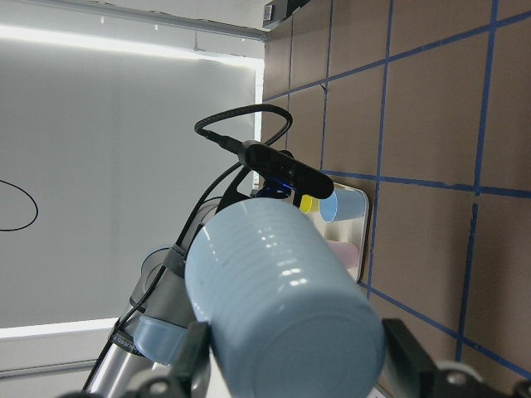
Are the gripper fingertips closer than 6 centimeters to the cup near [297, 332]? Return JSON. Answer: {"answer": true}
